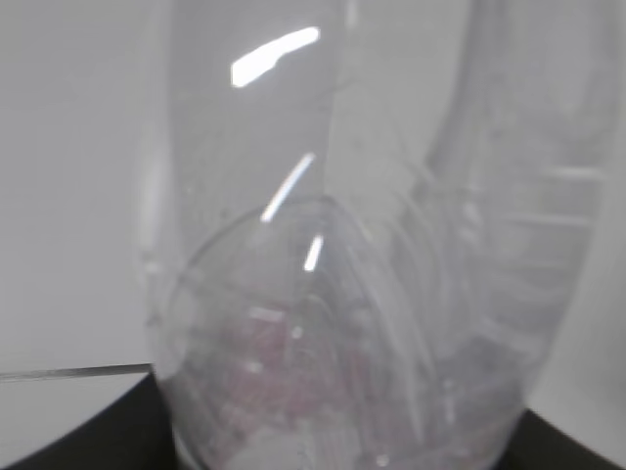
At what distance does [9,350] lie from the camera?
0.325 meters

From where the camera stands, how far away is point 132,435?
72 mm

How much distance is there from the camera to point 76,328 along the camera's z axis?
33.1 centimetres

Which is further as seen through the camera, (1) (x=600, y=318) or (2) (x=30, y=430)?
(2) (x=30, y=430)

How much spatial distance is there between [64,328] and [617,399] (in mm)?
349

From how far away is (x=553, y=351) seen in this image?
335 mm

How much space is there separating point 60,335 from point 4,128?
0.458 ft

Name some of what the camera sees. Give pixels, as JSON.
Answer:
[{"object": "bottle", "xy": [342, 244]}]

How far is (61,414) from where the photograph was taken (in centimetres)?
33.8

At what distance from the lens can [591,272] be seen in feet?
0.978

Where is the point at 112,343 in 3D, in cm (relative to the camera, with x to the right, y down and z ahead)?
(-13.9, 8.6, 33.7)

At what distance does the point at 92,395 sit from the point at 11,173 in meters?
0.160

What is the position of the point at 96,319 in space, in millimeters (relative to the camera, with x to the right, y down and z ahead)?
(-148, 69, 331)

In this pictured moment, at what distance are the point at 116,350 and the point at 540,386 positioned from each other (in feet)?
0.991

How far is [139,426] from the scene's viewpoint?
2.91 inches

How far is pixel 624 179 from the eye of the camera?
0.894ft

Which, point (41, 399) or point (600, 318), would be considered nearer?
point (600, 318)
